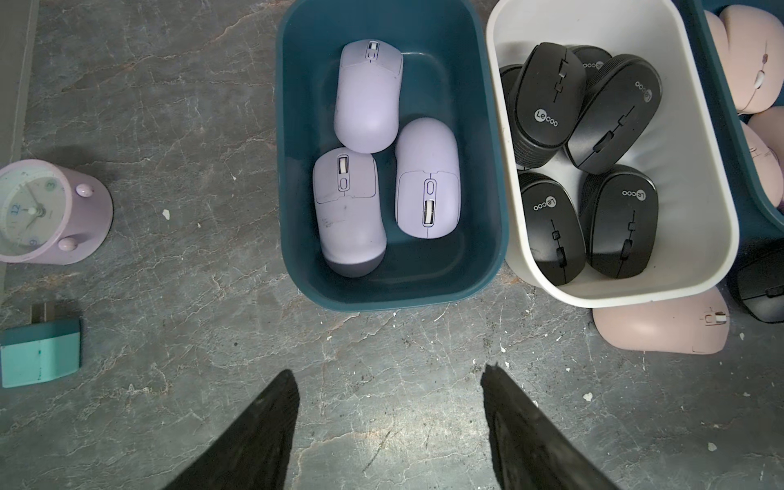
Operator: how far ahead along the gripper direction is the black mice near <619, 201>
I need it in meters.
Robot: Approx. 0.160 meters
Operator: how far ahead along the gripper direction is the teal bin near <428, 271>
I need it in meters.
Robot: Approx. 0.150 meters
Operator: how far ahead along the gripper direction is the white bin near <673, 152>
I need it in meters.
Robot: Approx. 0.174 meters
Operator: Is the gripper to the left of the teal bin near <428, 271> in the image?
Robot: Yes
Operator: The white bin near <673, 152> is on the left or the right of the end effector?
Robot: Right
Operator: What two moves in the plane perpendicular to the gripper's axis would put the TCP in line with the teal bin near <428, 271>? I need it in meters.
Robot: 0.035 meters right, then 0.055 meters down
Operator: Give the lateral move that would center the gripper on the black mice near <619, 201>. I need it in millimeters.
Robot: 196 millimeters right
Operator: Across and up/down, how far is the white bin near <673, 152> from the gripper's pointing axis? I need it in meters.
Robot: 0.239 meters right, then 0.041 meters up
